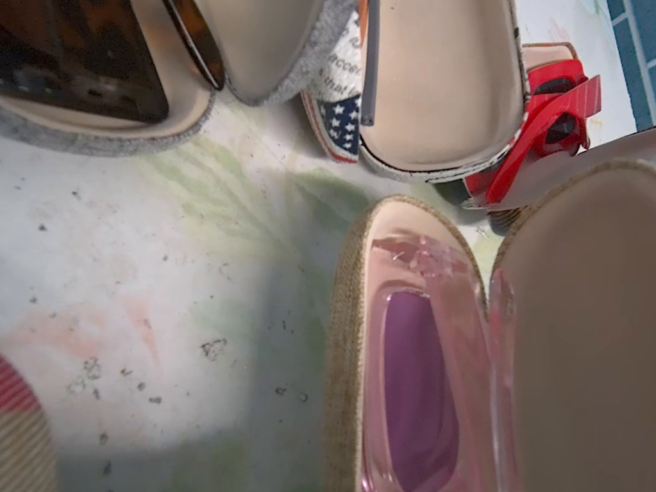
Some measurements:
I'd like the distance from the camera to the spot at 218,78. In centimetres, please. Return JSON. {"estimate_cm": 11.2}
What's the camera depth reading for the spot at 126,252 in centimetres? Return JSON. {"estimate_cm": 10.8}
The spot at 438,204 — depth in centimetres? Return JSON. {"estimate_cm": 19.6}
What's the depth of the spot at 34,380 in this frame in centimetres? Return JSON. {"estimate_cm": 8.9}
Which object has the greater depth, the spot at 528,24 or the spot at 196,89? Return JSON. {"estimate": "spot at 528,24"}
What's the distance from my viewpoint to the spot at 176,402 in centimetres? Return JSON. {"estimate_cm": 10.4}
